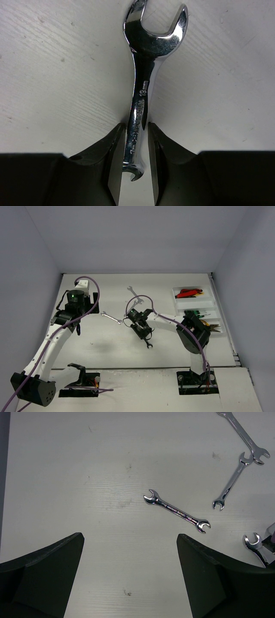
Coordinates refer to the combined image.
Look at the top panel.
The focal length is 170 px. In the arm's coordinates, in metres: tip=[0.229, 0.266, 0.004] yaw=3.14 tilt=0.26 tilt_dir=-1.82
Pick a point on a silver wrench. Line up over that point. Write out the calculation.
Silver wrench: at (144, 86)
Where the gripper would land: (136, 125)
Offset right in the image ≈ 0.006 m
Offset up in the image ≈ 0.042 m
Image right, in the arm's axes = (cos(yaw), sin(yaw)) = (cos(3.14), sin(3.14)) = (-1.000, 0.002)
Image up, in the arm's axes = (-sin(yaw), cos(yaw)) = (-0.002, -1.000)
Move = offset right × image right + offset up × image up = 0.006 × (-1.000, 0.002) + 0.042 × (-0.002, -1.000) = (-0.006, -0.042) m
Target = tip + move = (0.229, 0.266) + (-0.006, -0.042) = (0.223, 0.224) m
Distance to move = √((-0.006)² + (-0.042)²) = 0.042 m
Lined up before moving (within 0.02 m)? 0.042 ≥ 0.02, so no
